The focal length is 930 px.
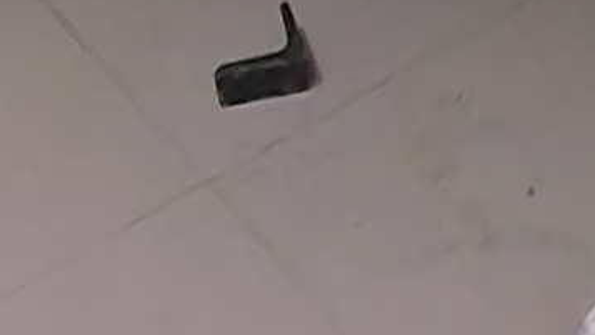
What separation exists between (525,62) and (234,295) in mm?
296

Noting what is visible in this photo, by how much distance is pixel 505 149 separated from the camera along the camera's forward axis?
0.652m

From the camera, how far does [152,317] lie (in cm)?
58.1

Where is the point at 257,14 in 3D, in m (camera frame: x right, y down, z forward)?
(-0.028, -0.109, 0.667)

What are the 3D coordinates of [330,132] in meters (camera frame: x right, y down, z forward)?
(0.025, -0.026, 0.688)

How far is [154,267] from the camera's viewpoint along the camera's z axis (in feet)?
1.959

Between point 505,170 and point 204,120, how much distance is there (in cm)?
22.1

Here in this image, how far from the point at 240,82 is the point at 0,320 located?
0.779ft

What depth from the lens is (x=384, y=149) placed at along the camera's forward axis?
0.672 m

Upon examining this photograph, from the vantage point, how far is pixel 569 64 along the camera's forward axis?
70.1cm

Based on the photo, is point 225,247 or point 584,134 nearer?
point 225,247

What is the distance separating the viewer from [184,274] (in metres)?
0.588

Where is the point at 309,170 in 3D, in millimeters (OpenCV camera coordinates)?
(9, 2, 677)

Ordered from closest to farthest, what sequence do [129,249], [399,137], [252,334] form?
1. [252,334]
2. [129,249]
3. [399,137]

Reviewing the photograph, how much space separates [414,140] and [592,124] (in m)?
0.127

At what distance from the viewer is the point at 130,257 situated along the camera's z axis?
0.600 metres

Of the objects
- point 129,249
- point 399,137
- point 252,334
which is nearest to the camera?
point 252,334

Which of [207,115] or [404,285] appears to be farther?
[207,115]

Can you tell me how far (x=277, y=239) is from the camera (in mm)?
616

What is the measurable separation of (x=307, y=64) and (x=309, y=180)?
0.089m

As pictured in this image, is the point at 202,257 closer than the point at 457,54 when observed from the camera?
Yes

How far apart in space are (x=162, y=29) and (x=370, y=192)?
0.181 metres

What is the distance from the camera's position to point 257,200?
0.621m
